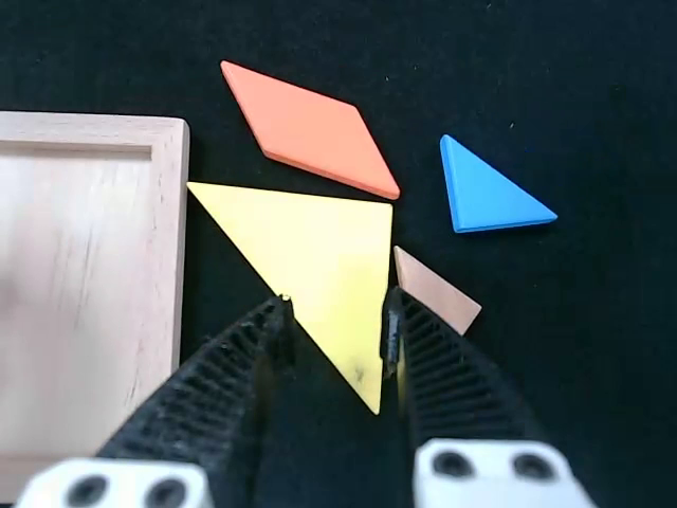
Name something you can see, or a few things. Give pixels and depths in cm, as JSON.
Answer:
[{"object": "tan triangle", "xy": [436, 289], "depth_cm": 16.0}, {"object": "yellow triangle", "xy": [318, 254], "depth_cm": 15.9}, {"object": "blue triangle", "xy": [487, 192], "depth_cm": 16.4}, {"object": "orange parallelogram", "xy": [311, 127], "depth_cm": 16.7}, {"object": "black table", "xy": [593, 85], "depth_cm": 18.2}]

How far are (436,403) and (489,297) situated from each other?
0.272 ft

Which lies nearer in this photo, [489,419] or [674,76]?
[489,419]

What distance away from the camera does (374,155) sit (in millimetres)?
167

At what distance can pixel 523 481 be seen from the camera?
0.074 meters

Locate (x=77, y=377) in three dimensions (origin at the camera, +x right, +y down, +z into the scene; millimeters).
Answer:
(-81, 41, 154)

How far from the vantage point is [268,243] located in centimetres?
15.9

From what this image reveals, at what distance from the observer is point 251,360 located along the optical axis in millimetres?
105

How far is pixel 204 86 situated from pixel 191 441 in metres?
0.130

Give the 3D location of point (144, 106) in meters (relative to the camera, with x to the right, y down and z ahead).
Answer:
(-0.066, -0.050, 0.170)

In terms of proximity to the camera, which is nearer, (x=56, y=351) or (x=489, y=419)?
(x=489, y=419)

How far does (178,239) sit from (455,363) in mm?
98

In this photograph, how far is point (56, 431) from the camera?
151 millimetres

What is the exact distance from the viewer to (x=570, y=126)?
7.04 inches

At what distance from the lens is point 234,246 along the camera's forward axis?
0.540ft

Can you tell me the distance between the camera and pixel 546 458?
78 mm

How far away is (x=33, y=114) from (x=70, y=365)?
0.276ft

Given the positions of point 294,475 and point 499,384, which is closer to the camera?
point 499,384
